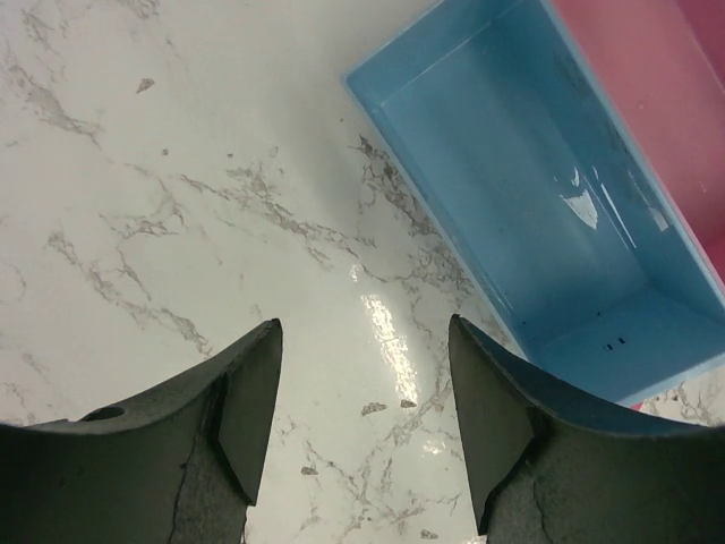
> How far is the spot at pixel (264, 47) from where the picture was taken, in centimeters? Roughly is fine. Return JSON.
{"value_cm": 24}
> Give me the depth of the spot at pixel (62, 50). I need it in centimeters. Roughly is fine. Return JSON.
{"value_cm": 25}
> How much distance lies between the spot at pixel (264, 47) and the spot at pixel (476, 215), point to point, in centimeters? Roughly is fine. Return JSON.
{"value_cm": 15}
